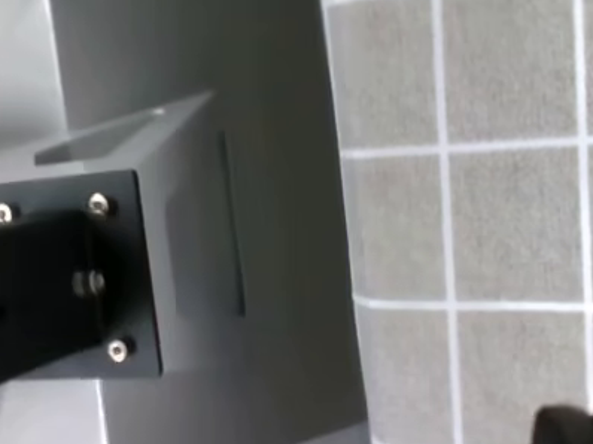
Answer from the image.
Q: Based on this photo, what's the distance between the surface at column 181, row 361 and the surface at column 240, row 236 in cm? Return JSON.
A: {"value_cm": 18.7}
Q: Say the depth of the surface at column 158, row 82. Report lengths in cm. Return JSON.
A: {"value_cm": 49.7}
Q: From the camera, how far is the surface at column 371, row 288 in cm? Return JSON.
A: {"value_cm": 30.4}
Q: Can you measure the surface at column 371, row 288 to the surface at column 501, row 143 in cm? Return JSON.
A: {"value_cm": 6.3}
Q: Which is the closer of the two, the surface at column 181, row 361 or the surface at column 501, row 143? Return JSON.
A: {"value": "surface at column 501, row 143"}
